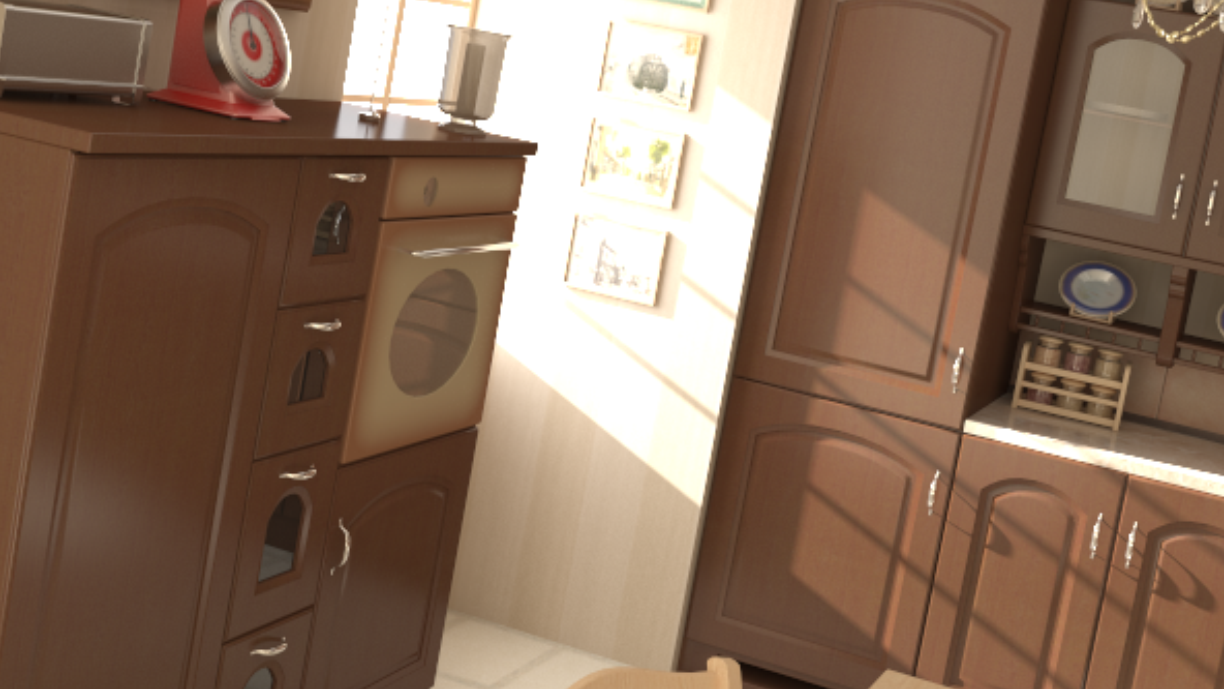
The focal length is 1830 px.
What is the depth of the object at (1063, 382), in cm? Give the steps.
Opposite edges: (1016, 365), (1127, 390)
True size ≈ 30.0 cm
Size in the image = √((1127 - 1016)² + (390 - 365)²) = 114 px
Distance from the camera = focal length × true size / size in the image = 1830 × 30.0 / 114 = 481.6 cm
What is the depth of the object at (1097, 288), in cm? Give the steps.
Opposite edges: (1059, 290), (1135, 290)
True size ≈ 20.1 cm
Size in the image = 1135 - 1059 = 76 px
Distance from the camera = focal length × true size / size in the image = 1830 × 20.1 / 76 = 484.0 cm
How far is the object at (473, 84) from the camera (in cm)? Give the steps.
Opposite edges: (479, 28), (462, 132)
True size ≈ 22.4 cm
Size in the image = √((479 - 462)² + (132 - 28)²) = 105 px
Distance from the camera = focal length × true size / size in the image = 1830 × 22.4 / 105 = 390.4 cm
